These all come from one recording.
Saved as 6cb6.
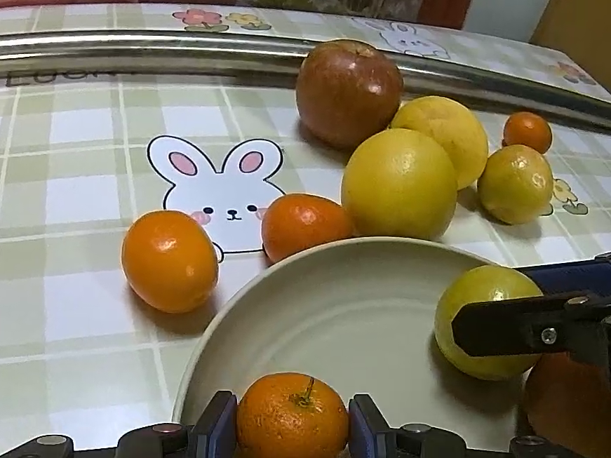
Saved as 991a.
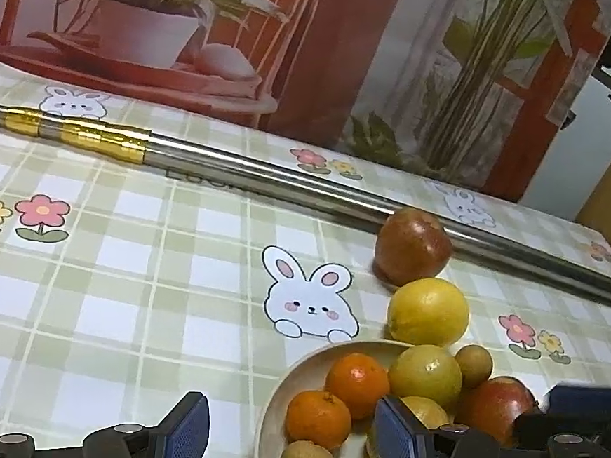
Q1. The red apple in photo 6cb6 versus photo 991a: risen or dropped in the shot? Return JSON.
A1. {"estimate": "risen"}

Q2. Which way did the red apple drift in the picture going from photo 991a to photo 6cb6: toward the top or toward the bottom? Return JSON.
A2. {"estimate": "toward the top"}

